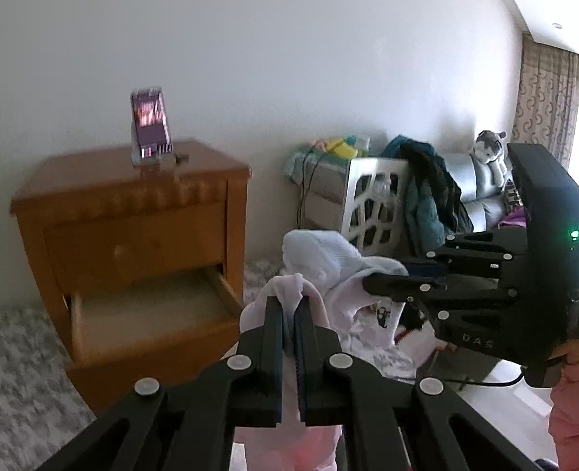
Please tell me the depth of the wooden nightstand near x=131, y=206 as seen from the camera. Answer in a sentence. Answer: It's 0.482m away.
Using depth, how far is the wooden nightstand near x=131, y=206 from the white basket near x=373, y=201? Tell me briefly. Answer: roughly 0.842m
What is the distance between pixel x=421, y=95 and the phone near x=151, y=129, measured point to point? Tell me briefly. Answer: Straight line: 1.420m.
